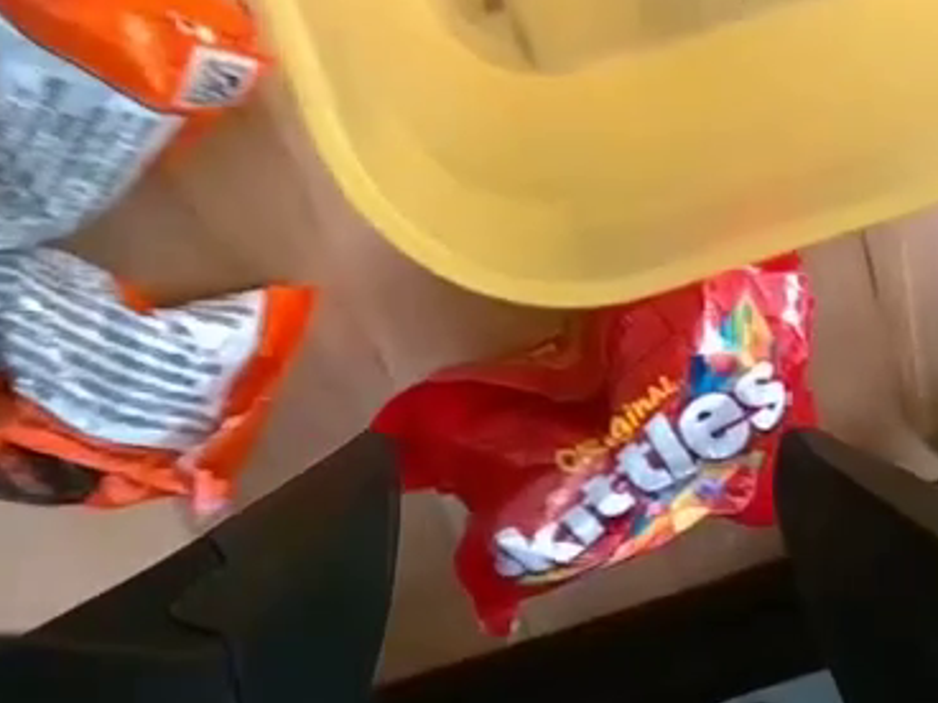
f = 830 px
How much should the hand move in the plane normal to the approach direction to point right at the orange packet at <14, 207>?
Left 7.6 centimetres, up 3.2 centimetres.

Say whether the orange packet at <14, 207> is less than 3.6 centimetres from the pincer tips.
No.

